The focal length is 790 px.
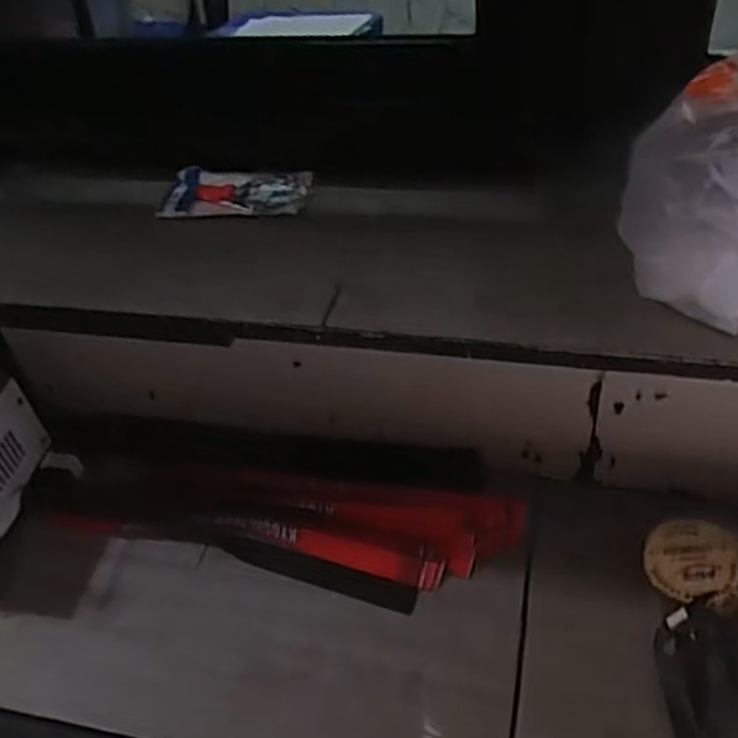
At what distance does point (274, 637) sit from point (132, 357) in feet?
1.114

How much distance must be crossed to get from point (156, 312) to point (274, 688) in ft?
1.026

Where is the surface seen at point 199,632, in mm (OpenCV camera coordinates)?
(-143, 222, 665)

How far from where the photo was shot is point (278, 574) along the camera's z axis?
71.5 centimetres

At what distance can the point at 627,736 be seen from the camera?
587 mm

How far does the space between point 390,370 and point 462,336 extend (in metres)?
0.229

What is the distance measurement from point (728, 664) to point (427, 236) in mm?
375

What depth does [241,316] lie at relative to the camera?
0.532m

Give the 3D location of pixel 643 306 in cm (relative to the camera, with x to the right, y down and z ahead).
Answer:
(17.3, -3.9, 49.6)

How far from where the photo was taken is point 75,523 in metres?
0.777

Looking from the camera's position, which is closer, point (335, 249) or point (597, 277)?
point (597, 277)

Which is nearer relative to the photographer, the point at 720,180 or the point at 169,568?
the point at 720,180

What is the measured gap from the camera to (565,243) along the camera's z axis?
553mm

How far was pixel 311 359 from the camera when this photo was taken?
0.744 metres

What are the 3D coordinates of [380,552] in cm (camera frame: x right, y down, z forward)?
(1.1, 16.4, 70.6)

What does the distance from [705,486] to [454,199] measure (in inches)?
13.78

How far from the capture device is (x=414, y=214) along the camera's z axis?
0.625 meters

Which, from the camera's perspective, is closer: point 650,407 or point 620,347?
point 620,347

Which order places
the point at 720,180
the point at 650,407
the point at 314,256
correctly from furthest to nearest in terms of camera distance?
the point at 650,407 → the point at 314,256 → the point at 720,180

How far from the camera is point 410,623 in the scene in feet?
2.189

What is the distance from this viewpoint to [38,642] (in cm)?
70.0

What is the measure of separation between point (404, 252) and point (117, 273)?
21.3 cm

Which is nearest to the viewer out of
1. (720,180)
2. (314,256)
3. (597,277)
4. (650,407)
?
(720,180)
